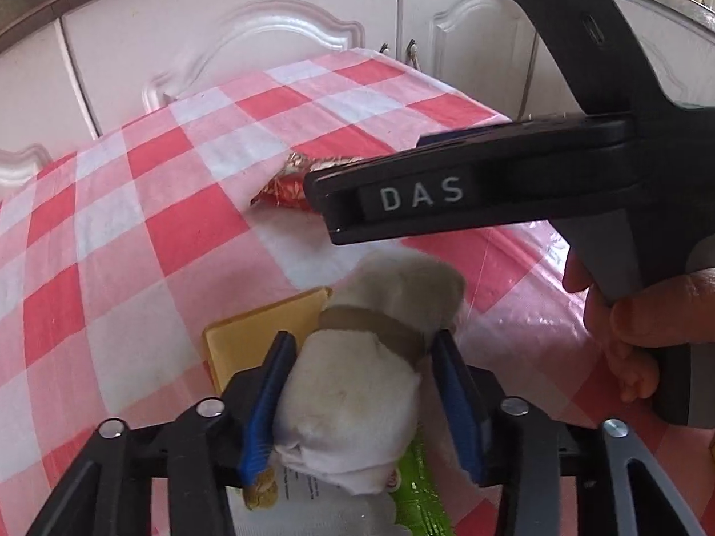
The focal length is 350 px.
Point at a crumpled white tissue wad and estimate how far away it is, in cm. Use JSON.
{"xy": [359, 377], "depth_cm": 9.5}
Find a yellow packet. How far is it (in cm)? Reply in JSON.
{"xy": [250, 337], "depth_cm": 13.0}
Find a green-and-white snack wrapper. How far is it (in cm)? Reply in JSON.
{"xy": [331, 525], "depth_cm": 9.4}
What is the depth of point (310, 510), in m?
0.10
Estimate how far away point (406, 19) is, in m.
0.42
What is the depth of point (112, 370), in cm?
12.7
